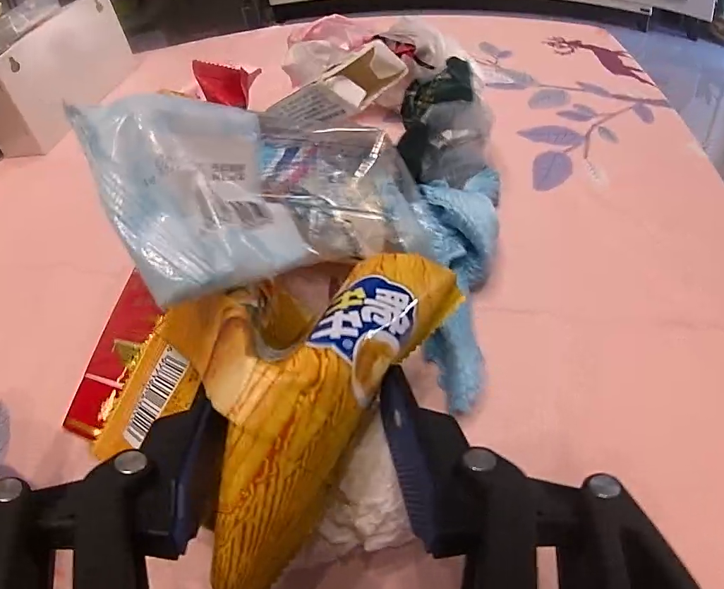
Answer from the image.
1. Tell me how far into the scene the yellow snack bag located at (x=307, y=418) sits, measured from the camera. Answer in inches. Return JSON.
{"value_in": 3.6}
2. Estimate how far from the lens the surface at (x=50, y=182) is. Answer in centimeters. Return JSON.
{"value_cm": 30.5}
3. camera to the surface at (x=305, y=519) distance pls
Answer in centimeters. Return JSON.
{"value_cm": 10.0}
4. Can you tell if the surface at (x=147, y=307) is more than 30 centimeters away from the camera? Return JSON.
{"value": false}
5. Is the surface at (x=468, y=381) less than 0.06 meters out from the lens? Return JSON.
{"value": false}
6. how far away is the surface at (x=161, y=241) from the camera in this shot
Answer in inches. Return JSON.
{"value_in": 3.9}
